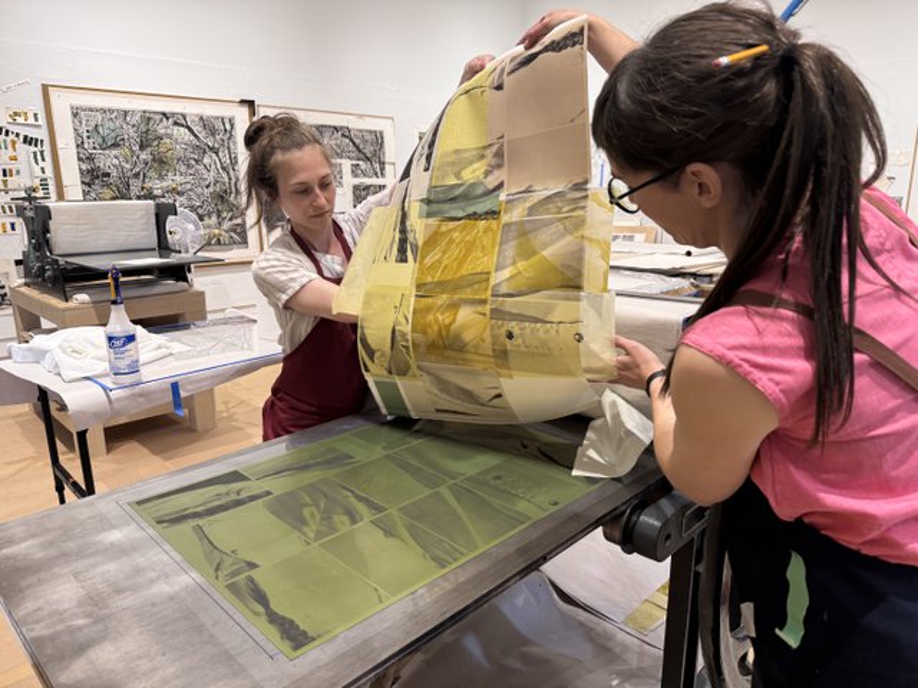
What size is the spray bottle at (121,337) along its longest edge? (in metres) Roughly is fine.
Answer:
0.3
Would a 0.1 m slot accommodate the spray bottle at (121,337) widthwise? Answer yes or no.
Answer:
yes
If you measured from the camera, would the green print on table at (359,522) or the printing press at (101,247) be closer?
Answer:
green print on table
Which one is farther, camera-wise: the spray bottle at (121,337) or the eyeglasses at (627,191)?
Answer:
spray bottle
